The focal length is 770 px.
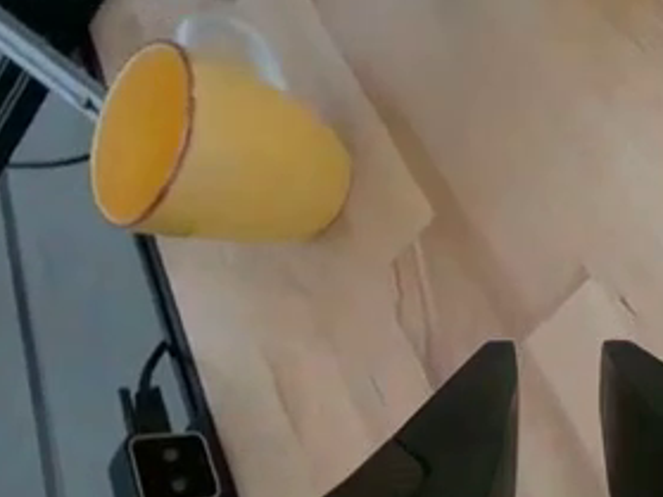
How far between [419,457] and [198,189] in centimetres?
30.1

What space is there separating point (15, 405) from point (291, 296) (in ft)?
8.250

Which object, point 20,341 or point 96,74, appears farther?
point 20,341

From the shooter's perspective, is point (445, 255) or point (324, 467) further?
point (324, 467)

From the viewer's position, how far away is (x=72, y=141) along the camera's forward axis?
69.6 centimetres

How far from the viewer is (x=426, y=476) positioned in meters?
0.067

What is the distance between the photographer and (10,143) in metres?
0.781

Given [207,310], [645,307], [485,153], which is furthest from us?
[207,310]

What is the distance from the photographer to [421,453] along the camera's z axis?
0.234ft

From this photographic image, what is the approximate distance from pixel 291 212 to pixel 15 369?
259.4 cm

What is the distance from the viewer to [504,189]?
0.337 m

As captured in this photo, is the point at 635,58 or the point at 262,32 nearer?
the point at 635,58

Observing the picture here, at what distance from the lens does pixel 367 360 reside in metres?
0.387

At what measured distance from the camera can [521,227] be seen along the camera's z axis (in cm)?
32.7

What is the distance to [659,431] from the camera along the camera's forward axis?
0.254 ft

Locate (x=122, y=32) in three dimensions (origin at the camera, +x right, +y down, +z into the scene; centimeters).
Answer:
(-16.0, -17.1, 65.3)

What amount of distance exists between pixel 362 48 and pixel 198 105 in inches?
4.47

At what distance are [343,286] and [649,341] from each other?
0.175 metres

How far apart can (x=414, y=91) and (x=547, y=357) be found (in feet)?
0.516

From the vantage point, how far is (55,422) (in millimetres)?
2494

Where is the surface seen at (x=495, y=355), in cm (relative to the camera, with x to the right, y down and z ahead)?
(2.1, 1.4, 9.7)

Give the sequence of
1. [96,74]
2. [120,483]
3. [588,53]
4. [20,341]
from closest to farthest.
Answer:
[588,53], [120,483], [96,74], [20,341]

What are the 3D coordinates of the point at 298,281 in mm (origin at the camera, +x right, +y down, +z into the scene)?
(-16, 18, 438)
